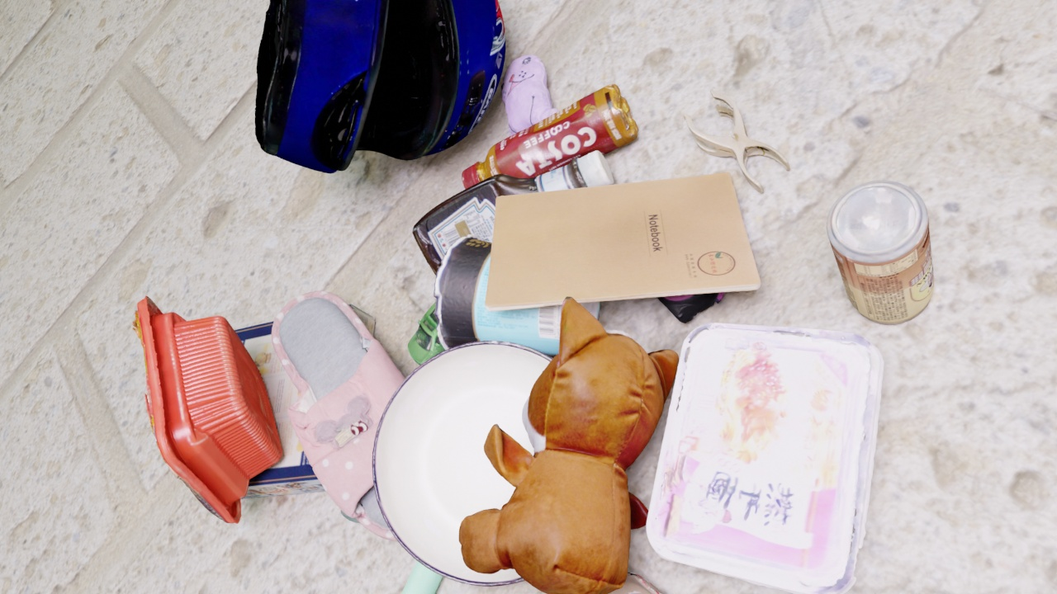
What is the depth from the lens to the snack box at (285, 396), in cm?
78.7
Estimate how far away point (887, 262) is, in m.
0.485
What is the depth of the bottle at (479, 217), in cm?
72.0
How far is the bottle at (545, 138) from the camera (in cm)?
74.0
